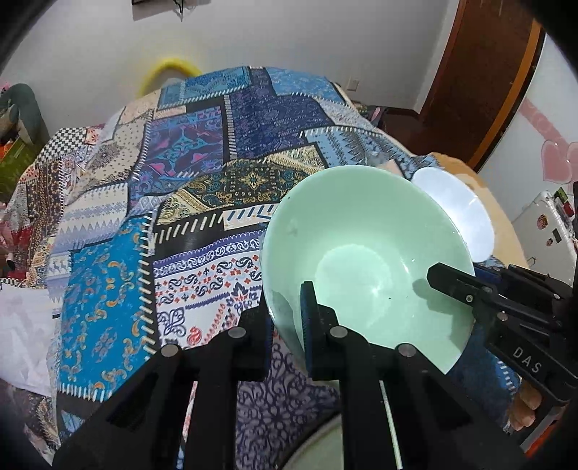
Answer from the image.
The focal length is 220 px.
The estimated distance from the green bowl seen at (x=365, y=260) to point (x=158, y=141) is 19 in.
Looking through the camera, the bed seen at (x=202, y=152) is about 15 in away.
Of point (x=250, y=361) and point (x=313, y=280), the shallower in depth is point (x=250, y=361).
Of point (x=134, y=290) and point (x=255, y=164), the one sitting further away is point (x=255, y=164).
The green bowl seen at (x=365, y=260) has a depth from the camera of 6 in.
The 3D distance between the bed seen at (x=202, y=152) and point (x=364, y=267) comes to 14 in.
